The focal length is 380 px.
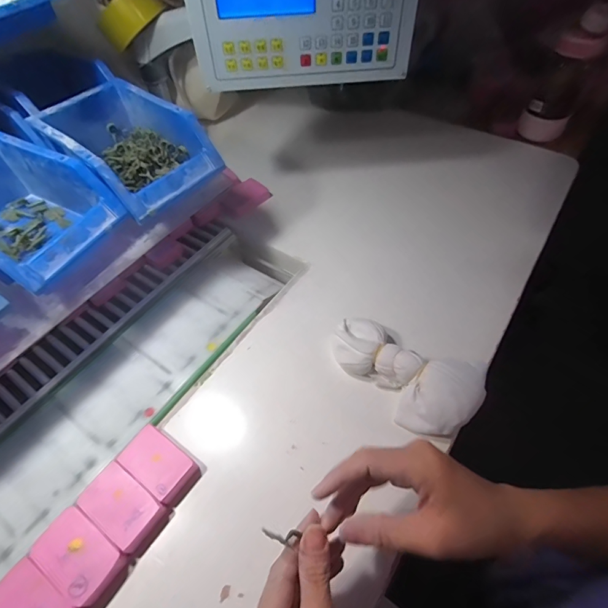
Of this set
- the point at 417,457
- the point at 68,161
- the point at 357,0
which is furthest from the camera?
the point at 357,0

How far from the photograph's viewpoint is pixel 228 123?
753 mm

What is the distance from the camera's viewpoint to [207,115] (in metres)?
0.732

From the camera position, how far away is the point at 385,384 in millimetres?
415

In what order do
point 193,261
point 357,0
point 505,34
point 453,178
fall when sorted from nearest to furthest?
point 357,0, point 193,261, point 453,178, point 505,34

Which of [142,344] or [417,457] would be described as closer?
[417,457]

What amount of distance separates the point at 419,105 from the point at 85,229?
649 mm

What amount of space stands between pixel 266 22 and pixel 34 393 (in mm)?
488

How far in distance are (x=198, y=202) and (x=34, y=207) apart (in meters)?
0.186

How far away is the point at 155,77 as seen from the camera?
62.4 centimetres

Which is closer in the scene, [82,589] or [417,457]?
[417,457]

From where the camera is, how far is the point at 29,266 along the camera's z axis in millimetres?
343

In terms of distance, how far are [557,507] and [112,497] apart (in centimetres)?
36.8

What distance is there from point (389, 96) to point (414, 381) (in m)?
0.622

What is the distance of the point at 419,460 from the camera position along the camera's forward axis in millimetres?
263

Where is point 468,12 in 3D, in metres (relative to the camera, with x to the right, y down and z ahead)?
(0.316, -0.561, 0.738)

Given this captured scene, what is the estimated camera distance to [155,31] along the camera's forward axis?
0.566 meters

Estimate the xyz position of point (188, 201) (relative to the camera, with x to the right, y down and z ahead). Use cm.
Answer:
(-13.8, -12.3, 45.7)

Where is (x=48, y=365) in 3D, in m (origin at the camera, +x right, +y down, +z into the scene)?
(-0.302, 0.073, 0.453)

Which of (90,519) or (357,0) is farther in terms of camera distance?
(357,0)

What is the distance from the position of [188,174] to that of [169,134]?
0.246 feet

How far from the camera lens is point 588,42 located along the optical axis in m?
0.525

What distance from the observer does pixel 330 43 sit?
441mm
